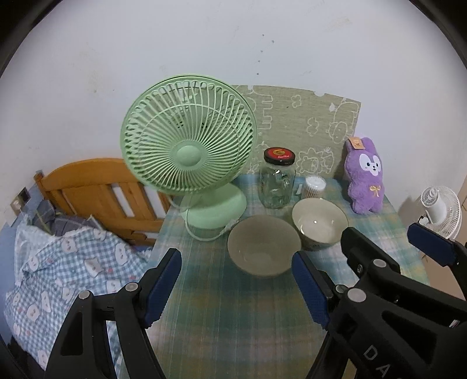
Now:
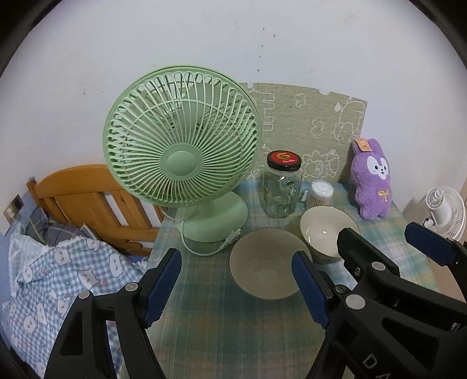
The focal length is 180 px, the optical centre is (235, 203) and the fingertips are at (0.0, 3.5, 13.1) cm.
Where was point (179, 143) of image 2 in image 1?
[187, 139]
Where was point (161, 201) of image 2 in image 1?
[169, 189]
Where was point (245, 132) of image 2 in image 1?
[242, 131]
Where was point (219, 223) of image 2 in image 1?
[220, 211]
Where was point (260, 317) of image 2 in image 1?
[254, 296]
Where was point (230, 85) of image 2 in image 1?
[229, 91]
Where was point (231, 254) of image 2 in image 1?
[229, 238]
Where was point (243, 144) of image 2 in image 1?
[240, 140]
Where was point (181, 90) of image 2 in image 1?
[189, 95]
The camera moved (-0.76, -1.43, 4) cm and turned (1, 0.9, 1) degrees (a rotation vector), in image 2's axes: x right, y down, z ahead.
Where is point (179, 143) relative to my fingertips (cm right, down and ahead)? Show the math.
Same point in image 1: (187, 139)
Lens distortion: small
Corrected for the turn = (187, 139) rotated by (-1, -0.9, -1) degrees = (183, 143)
Parallax in x = 183 - 179 = 4 px, too small to triangulate
Depth by eye ≈ 18.1 cm
Right of the camera ≈ -6.1 cm
Down from the camera ≈ -6.5 cm
From the fingertips = (right, down, depth) - fingertips = (-6.1, -6.5, 18.1) - (0.0, 3.5, 13.1) = (-6.1, -10.0, 5.0) cm
Between the fingers? no
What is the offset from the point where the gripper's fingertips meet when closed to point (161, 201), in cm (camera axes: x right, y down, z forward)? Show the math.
Same point in image 1: (169, 189)
Lens distortion: small
Corrected for the turn = (169, 189) rotated by (-1, -0.9, -1) degrees = (166, 193)
Parallax in y = 193 - 201 = -8 px, too small to triangulate
Depth by eye ≈ 25.1 cm
Right of the camera ≈ -11.0 cm
Down from the camera ≈ -0.2 cm
From the fingertips = (right, down, depth) - fingertips = (-11.0, -0.2, 25.1) - (0.0, 3.5, 13.1) = (-11.0, -3.7, 12.0) cm
Between the fingers? no
